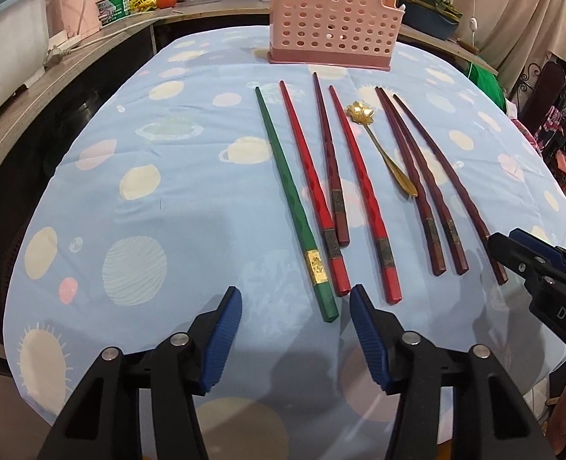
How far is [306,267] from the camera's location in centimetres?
13.8

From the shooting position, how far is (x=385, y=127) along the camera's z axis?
215 millimetres

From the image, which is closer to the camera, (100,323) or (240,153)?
(100,323)

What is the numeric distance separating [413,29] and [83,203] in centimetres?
93.4

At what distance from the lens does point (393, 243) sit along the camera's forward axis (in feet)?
0.484

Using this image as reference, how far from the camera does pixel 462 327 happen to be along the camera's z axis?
0.383 ft

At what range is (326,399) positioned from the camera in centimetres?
10.1

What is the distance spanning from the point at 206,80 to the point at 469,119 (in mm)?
350

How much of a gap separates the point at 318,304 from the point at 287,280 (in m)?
0.021

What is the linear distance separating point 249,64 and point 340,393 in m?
0.362

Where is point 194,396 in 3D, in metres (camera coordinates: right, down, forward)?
(-0.045, 0.082, 0.099)

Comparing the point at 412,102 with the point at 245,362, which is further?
the point at 412,102

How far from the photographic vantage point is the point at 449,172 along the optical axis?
7.30 inches

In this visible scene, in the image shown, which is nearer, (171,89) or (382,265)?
(382,265)

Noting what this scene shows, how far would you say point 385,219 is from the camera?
6.17 inches

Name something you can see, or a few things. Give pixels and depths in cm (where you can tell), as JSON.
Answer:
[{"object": "gold flower-bowl spoon", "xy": [380, 146], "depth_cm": 19.7}, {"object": "pink perforated utensil holder", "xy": [331, 16], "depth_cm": 22.9}, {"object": "wooden counter", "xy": [41, 94]}]

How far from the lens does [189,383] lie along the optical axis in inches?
2.48

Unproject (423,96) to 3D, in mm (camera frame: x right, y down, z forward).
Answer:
(186, -178, 263)
